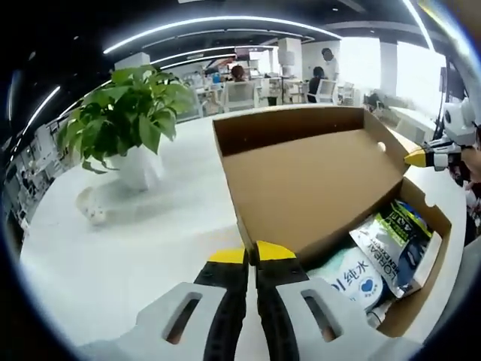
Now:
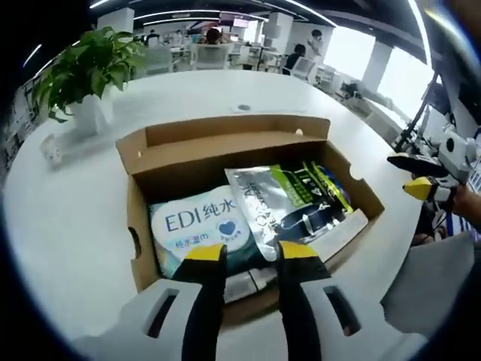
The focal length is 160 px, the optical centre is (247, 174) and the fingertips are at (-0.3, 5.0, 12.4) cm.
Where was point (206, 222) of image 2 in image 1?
[350, 288]
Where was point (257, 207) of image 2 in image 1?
[382, 259]
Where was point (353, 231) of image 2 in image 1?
[435, 252]
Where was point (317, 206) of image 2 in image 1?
[411, 240]
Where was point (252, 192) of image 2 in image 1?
[375, 247]
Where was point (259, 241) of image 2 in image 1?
[391, 286]
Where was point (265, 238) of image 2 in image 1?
[393, 281]
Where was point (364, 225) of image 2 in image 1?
[440, 244]
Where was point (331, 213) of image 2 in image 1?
[419, 243]
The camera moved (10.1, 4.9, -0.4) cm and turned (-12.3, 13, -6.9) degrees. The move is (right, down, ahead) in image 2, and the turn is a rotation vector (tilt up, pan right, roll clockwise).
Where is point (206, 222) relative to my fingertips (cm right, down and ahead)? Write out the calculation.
Match in image 1: (350, 288)
Lens distortion: too large to triangulate
Depth ≈ 14.7 cm
Right of the camera ≈ -4.0 cm
Down from the camera ≈ 4.8 cm
From the fingertips = (right, down, depth) − fingertips = (-4.0, 4.8, 14.7) − (-0.3, 5.0, 12.4) = (-3.7, -0.2, 2.3) cm
Is that point where the fingertips would close? no
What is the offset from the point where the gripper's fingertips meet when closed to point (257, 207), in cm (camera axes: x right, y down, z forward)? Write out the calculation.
Match in image 1: (382, 259)
Lens distortion: too large to triangulate
Depth ≈ 16.4 cm
Right of the camera = (x − centre x) × depth ÷ focal length = (257 − 247) × 16.4 ÷ 160 = 1.0 cm
Down from the camera = (y − centre y) × depth ÷ focal length = (207 − 174) × 16.4 ÷ 160 = 3.4 cm
From the fingertips = (right, down, depth) − fingertips = (1.0, 3.4, 16.4) − (-0.3, 5.0, 12.4) = (1.3, -1.6, 4.0) cm
Is that point where the fingertips would close? no
